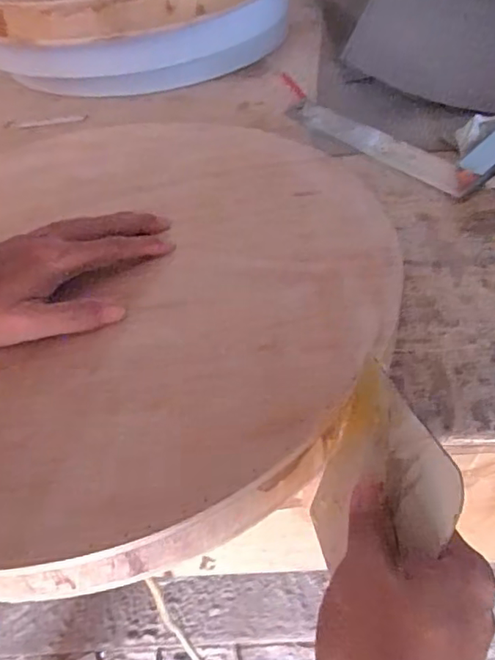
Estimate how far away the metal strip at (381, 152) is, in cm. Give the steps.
Edges: (297, 114), (464, 191)
True size ≈ 21.8 cm
Apparent size = √((464 − 297)² + (191 − 114)²) = 184 px
Focal length ≈ 550 px
Depth = focal length × true size / apparent size = 550 × 21.8 / 184 = 65.2 cm
